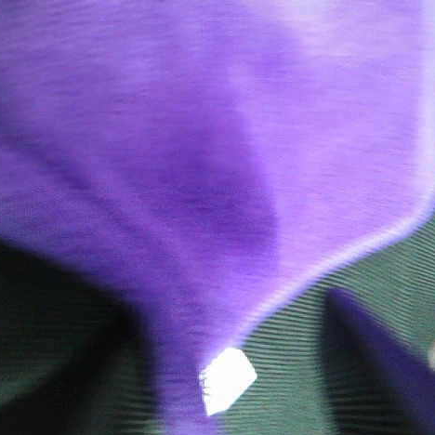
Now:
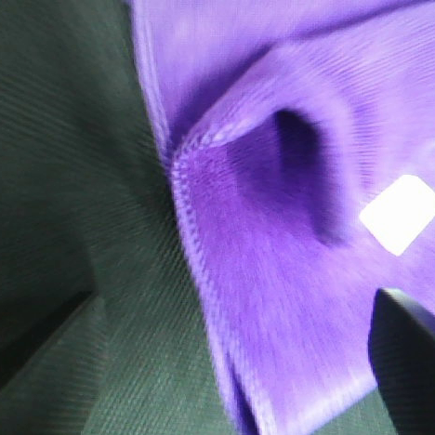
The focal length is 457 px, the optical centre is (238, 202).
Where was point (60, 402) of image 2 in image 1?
on the gripper
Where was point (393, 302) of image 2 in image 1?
on the gripper
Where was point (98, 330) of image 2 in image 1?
on the gripper
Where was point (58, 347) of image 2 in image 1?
on the gripper
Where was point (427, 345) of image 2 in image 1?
on the gripper
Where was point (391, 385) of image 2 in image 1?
on the gripper
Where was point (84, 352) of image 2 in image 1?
on the gripper
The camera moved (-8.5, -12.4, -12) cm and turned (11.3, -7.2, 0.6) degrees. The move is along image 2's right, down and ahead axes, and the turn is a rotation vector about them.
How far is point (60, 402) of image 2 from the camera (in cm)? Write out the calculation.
Same point in image 1: it moves with the camera, so can't triangulate
Depth by eye ≈ 9.2 cm
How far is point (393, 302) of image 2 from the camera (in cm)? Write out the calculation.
Same point in image 1: it moves with the camera, so can't triangulate
Depth by eye ≈ 10.7 cm
